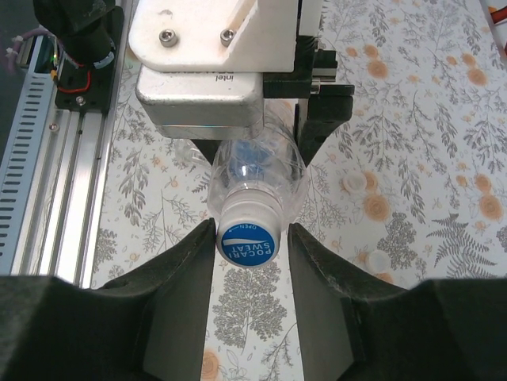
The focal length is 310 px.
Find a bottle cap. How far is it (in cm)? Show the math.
Pixel: (377, 262)
Endpoints: (365, 261), (390, 261)
Size in pixels = 390 - 365 = 25 px
Real size ≈ 3.6 cm
Depth = focal length * real size / size in pixels = 310 * 3.6 / 25 = 44.6 cm
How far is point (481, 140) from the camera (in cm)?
53.1
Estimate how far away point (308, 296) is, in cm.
9.2
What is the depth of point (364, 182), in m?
0.466
